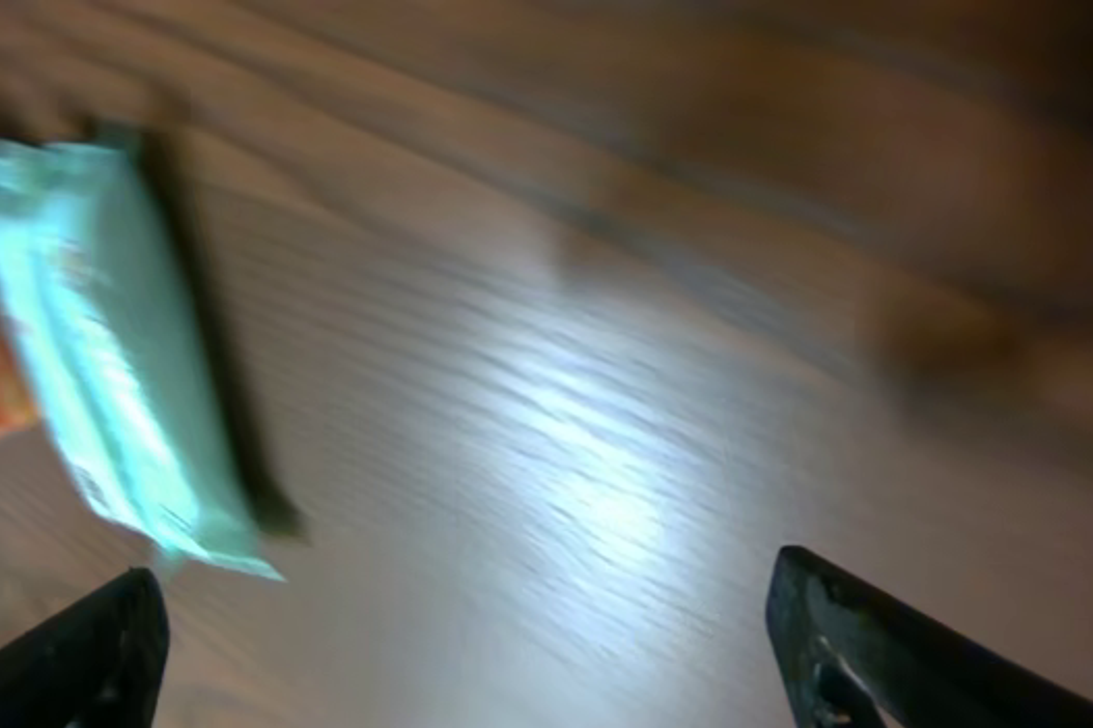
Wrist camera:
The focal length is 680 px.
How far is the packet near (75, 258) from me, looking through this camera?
Somewhere near 15.8 cm.
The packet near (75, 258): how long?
11.5 cm end to end.
